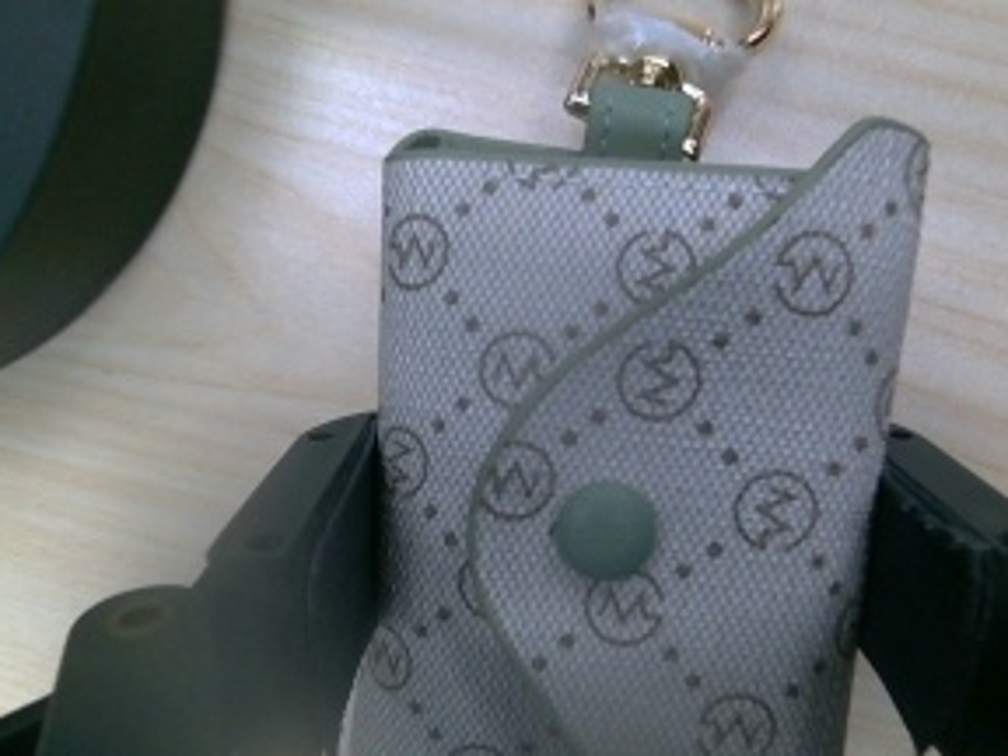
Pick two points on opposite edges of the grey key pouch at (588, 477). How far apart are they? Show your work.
Real size ≈ 5.2 cm
Opposite edges: (388, 464), (873, 496)
Size in the image = √((873 − 388)² + (496 − 464)²) = 486 px
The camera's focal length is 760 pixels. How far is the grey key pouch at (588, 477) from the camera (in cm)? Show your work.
Distance from the camera = focal length × real size ÷ size in the image = 760 × 5.2 ÷ 486 = 8.1 cm
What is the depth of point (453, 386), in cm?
8.0
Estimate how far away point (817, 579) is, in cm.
7.9
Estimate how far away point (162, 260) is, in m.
0.128
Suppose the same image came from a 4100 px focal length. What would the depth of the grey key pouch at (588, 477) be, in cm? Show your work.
Distance from the camera = focal length × real size ÷ size in the image = 4100 × 5.2 ÷ 486 = 43.9 cm
